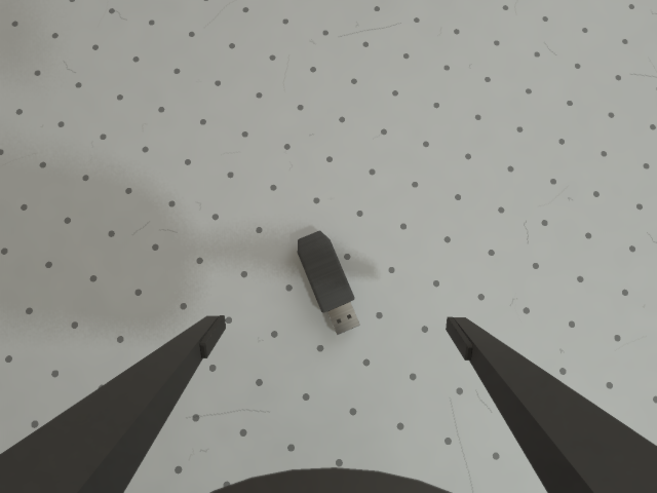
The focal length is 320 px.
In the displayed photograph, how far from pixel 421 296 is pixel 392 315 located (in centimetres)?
1.7

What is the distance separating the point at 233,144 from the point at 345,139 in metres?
0.059

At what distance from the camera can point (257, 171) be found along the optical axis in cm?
16.5

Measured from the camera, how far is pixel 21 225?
0.519 feet

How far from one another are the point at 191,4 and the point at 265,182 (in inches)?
4.36

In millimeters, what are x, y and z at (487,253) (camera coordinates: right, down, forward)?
(80, 3, 161)

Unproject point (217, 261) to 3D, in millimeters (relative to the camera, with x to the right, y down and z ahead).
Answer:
(-55, 7, 158)

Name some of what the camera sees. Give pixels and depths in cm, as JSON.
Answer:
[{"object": "plug", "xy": [327, 280], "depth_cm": 15.0}]

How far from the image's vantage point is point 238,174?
0.539ft

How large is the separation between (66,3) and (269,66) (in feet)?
0.387

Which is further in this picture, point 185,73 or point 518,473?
point 185,73

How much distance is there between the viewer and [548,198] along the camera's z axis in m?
0.166

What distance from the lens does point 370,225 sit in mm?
162

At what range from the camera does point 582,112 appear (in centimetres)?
17.3

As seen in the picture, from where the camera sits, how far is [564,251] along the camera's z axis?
0.532 feet

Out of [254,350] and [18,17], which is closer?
[254,350]

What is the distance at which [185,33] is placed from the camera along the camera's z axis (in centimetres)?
17.4
